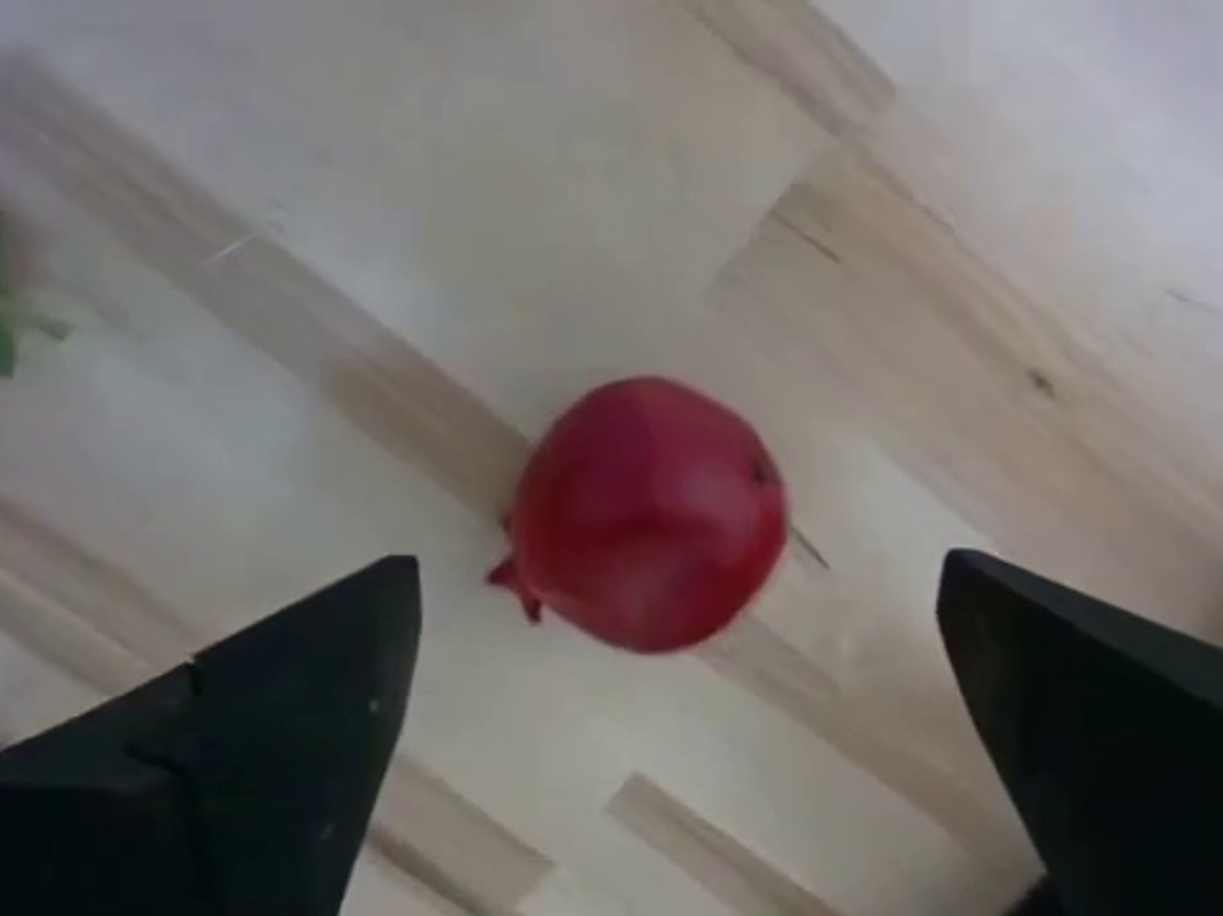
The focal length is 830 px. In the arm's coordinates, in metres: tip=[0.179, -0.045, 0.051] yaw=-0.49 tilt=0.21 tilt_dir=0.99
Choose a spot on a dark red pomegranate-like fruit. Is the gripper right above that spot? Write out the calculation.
Dark red pomegranate-like fruit: at (646, 523)
Going straight down, the gripper lands at: (687, 557)
Gap right in the image: about -0.006 m
Gap up in the image: about 0.006 m
Image right, in the arm's axes = (cos(yaw), sin(yaw)) = (cos(-0.49), sin(-0.49)) = (0.882, -0.471)
Image up, in the arm's axes = (-sin(yaw), cos(yaw)) = (0.471, 0.882)
Move = gap right * image right + gap up * image up = -0.006 * (0.882, -0.471) + 0.006 * (0.471, 0.882) = (-0.002, 0.008) m
Target = tip + move = (0.179, -0.045) + (-0.002, 0.008) = (0.177, -0.037) m
Length of the move = sqrt((-0.002)^2 + 0.008^2) = 0.008 m
Lined up (within 0.02 m)? 0.008 < 0.02, so yes
